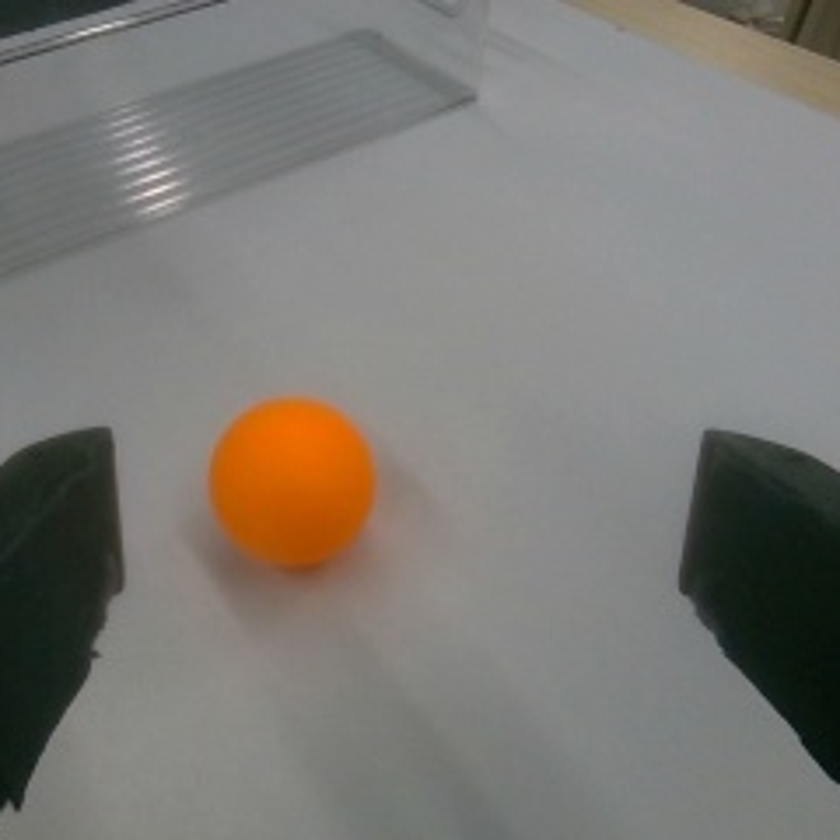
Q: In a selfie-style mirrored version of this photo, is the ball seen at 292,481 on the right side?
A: yes
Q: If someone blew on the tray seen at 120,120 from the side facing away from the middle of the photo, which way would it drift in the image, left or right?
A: right
